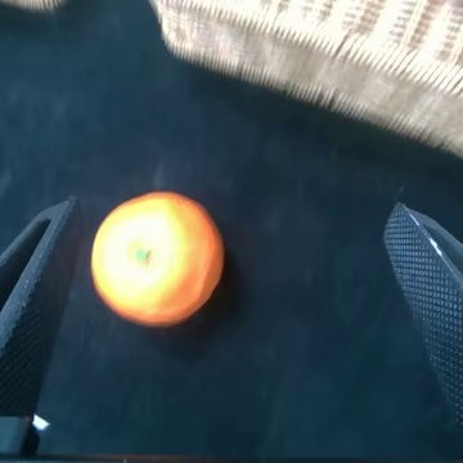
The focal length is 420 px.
What's the actual width across the orange? (Unit: cm) Digits only. 7.3
How far from the camera would you say the orange is? (Unit: cm) Digits only. 22.0
